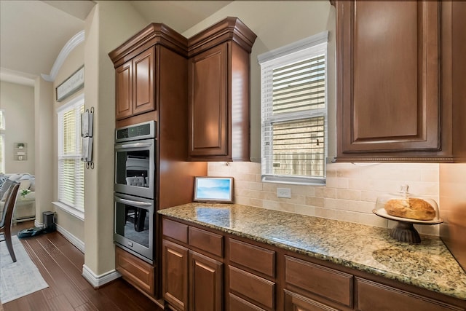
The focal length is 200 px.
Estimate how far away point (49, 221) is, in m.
3.742
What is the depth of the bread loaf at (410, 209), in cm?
108.3
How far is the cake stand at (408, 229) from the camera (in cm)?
112.5
